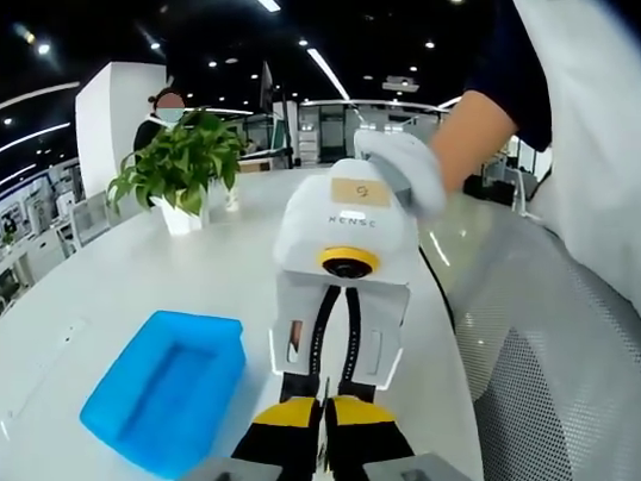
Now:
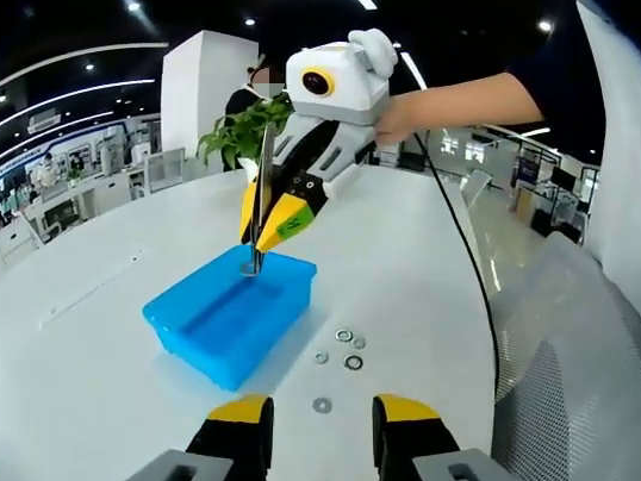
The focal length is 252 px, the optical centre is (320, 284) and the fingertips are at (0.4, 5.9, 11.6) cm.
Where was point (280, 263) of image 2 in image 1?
[203, 326]
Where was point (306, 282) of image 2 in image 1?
[235, 342]
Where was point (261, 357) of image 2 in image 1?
[209, 441]
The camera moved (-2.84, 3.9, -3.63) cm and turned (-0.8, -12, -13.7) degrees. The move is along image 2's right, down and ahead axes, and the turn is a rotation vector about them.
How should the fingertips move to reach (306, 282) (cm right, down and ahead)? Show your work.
Match in image 1: (235, 342)
Lens distortion: small
With the camera's turn undone = (235, 342) rotated by (0.8, 12, 13.7) degrees = (280, 321)
Shift in y = 321 − 282 = 39 px
Pixels from centre = 321 − 284 = 37 px
Depth = (focal length × move down − pixels from centre × move ahead) ÷ shift = (252 × 3.9 − 37 × (-3.63)) ÷ 39 = (982.8 − (-134.31)) ÷ 39 = 1117.11 ÷ 39 = 28.6 cm
Right of the camera = (x − centre x) × depth ÷ focal length = (306 − 320) × 28.6 ÷ 252 = -1.6 cm
Down from the camera = (y − centre y) × depth ÷ focal length = (282 − 284) × 28.6 ÷ 252 = -0.2 cm
Offset = (right, down, depth) − fingertips = (-1.6, -0.2, 28.6) − (0.4, 5.9, 11.6) = (-2.0, -6.1, 17.0) cm
Between the fingers? no
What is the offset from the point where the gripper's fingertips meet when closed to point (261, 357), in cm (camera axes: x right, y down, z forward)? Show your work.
Match in image 1: (209, 441)
Lens distortion: too large to triangulate
Depth ≈ 22.8 cm
Right of the camera ≈ -5.6 cm
Down from the camera ≈ 6.9 cm
Offset = (right, down, depth) − fingertips = (-5.6, 6.9, 22.8) − (0.4, 5.9, 11.6) = (-6.0, 1.0, 11.2) cm
Between the fingers? no
